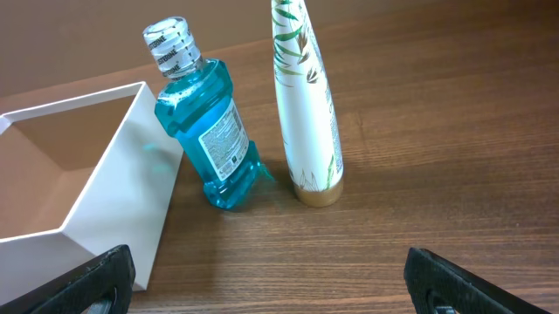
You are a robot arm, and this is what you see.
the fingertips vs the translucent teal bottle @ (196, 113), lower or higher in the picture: lower
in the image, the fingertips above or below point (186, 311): above
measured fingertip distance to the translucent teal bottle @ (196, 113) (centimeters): 15.1
